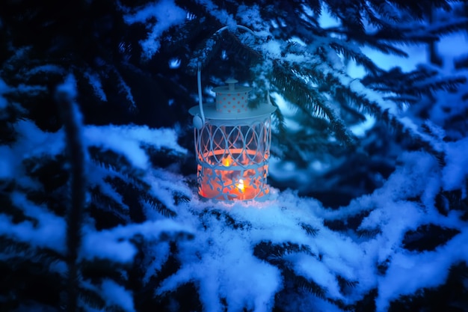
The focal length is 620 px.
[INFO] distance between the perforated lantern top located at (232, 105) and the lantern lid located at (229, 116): 1.3 centimetres
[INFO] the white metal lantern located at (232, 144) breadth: 8.5 centimetres
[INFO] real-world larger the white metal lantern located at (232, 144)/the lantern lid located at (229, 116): the white metal lantern
